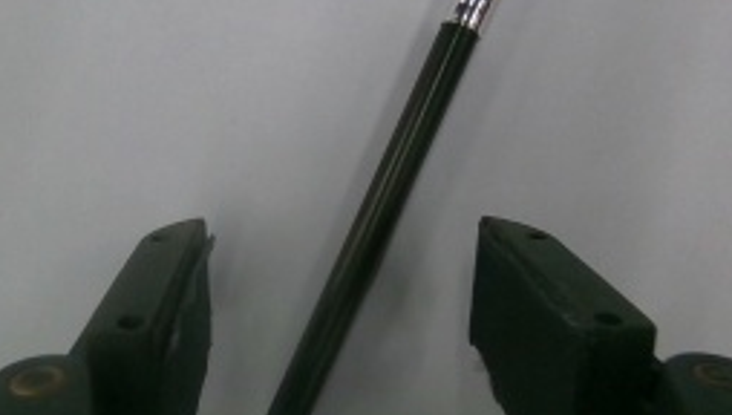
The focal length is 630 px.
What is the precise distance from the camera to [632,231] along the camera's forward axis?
130 mm

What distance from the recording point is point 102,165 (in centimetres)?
11.6

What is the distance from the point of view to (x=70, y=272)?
0.372 ft

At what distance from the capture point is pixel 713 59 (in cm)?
13.4

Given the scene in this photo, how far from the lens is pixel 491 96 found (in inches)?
5.01

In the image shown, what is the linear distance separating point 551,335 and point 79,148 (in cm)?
9.0

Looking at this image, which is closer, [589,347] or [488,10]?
[589,347]

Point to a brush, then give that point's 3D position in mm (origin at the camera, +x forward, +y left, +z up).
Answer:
(364, 257), at (118, 1, -10)

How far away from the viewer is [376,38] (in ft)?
0.41

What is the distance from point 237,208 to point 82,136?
1.31 inches

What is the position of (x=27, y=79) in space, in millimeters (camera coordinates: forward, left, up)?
(114, 66, 25)

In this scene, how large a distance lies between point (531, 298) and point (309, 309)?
5.0cm

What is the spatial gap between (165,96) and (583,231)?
8.6 cm

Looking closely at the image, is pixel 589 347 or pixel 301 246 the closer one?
pixel 589 347

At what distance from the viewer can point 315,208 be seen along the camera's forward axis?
121 millimetres

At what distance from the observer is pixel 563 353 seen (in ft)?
0.24

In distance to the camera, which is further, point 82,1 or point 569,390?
point 82,1

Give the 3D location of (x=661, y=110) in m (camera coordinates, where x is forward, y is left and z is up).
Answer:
(0.132, -0.057, 0.019)
